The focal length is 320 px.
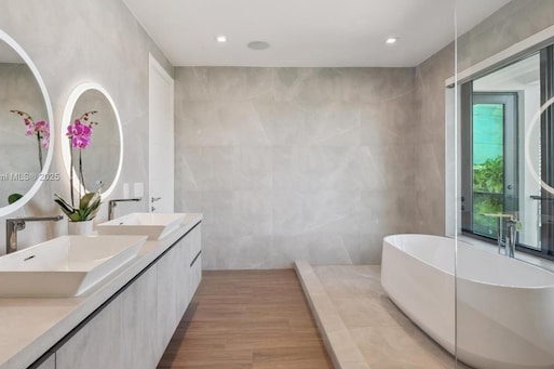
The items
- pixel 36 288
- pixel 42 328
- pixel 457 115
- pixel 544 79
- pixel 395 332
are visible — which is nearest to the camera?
pixel 42 328

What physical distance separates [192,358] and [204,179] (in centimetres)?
230

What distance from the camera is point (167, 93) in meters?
3.87

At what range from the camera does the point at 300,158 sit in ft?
13.7

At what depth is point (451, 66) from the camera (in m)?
3.46

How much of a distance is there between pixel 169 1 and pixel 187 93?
1.58 metres

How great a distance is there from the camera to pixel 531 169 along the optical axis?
4.73ft

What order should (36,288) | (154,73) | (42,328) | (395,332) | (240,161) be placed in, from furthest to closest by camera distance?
1. (240,161)
2. (154,73)
3. (395,332)
4. (36,288)
5. (42,328)

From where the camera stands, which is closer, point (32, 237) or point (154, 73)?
point (32, 237)

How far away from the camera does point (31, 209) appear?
153cm

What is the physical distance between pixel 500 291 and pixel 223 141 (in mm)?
3212

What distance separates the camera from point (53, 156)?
1689 mm

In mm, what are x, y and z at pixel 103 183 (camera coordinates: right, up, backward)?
(-1216, 9, -2215)

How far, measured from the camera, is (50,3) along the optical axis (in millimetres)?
1630

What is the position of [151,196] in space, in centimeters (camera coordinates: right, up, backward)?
(-128, -12, -326)

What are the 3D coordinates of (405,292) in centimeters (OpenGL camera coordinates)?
(105, -89, -272)

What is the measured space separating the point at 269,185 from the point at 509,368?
2990 mm

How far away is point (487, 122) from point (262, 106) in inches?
112

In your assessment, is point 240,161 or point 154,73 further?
point 240,161

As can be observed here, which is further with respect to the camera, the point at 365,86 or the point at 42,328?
the point at 365,86

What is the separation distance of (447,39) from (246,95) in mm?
2307

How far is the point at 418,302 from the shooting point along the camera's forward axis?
252cm

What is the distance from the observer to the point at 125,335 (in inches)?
51.1
